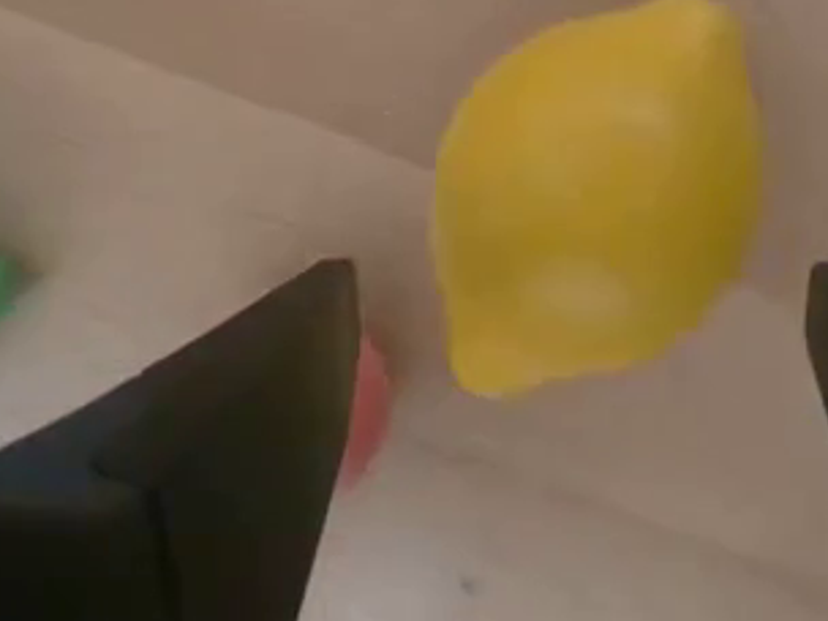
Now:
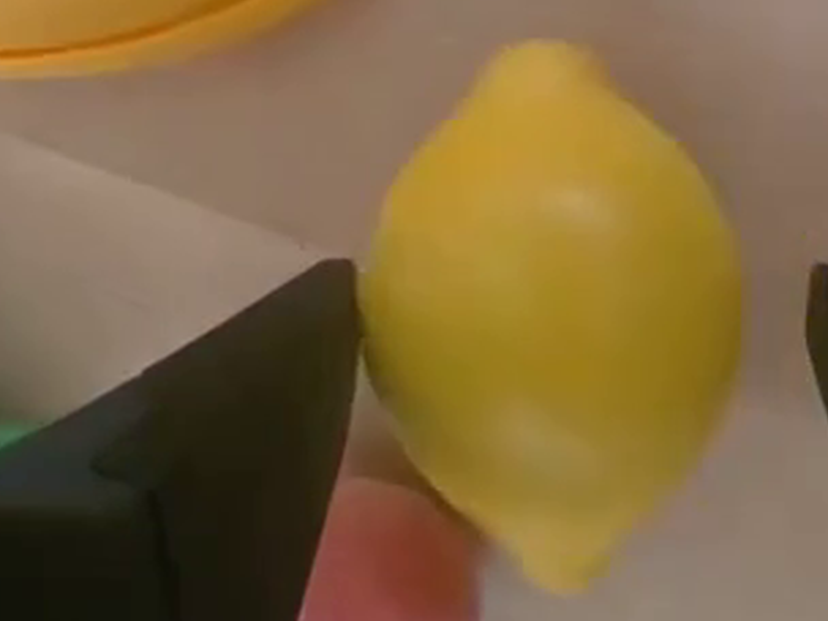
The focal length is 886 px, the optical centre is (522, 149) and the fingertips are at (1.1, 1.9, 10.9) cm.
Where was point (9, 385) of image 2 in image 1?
out of view
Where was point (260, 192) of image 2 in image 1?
[217, 58]
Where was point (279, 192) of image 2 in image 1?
[234, 58]
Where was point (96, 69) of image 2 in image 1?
out of view
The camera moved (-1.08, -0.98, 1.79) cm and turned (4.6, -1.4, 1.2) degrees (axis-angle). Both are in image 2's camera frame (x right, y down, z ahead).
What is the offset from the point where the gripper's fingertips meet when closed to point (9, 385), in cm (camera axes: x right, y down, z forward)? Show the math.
Match in image 1: out of view, so can't triangulate
Estimated depth ≈ 13.9 cm
Right of the camera = (x - centre x) · depth / focal length = (9 - 522) · 13.9 / 886 = -8.0 cm
Down from the camera = (y - centre y) · depth / focal length = (385 - 149) · 13.9 / 886 = 3.7 cm
From the fingertips = (right, down, depth) - fingertips = (-8.0, 3.7, 13.9) - (1.1, 1.9, 10.9) = (-9.1, 1.8, 3.0) cm
Would closing now pinch that exact spot? no
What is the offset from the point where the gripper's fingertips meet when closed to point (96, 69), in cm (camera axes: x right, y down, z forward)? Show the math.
Match in image 1: out of view, so can't triangulate
Estimated depth ≈ 11.0 cm
Right of the camera = (x - centre x) · depth / focal length = (96 - 522) · 11.0 / 886 = -5.3 cm
Down from the camera = (y - centre y) · depth / focal length = (69 - 149) · 11.0 / 886 = -1.0 cm
From the fingertips = (right, down, depth) - fingertips = (-5.3, -1.0, 11.0) - (1.1, 1.9, 10.9) = (-6.4, -2.9, 0.1) cm
Would closing now pinch that exact spot? no
